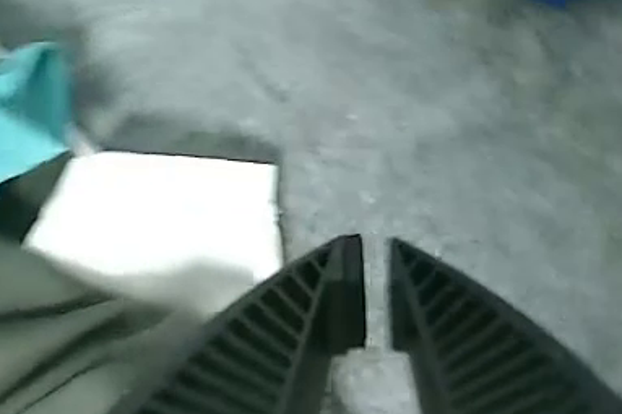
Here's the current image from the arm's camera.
How wide does the white shirt measure? Use mm. Return JSON. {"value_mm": 47}
Okay, and how long is the white shirt? Use mm. Return JSON. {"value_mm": 78}
